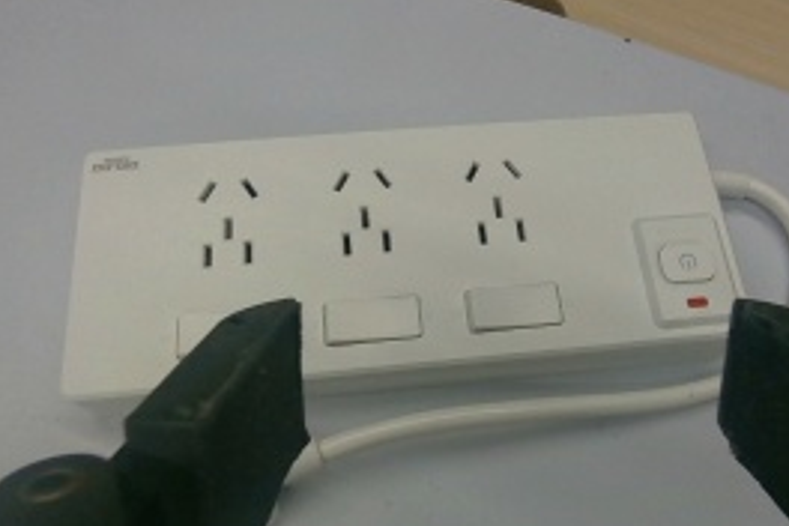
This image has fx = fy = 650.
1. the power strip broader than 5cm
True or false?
true
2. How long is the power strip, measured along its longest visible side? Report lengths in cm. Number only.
20.9
